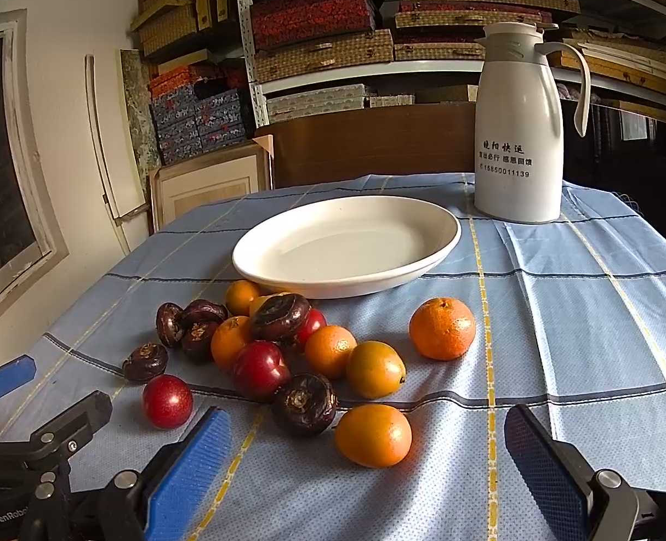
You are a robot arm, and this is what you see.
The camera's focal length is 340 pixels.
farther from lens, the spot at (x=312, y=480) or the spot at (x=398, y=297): The spot at (x=398, y=297).
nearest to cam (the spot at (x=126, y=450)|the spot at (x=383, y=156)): The spot at (x=126, y=450).
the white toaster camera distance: Can't see any white toaster.
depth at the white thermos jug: 37.0 cm.
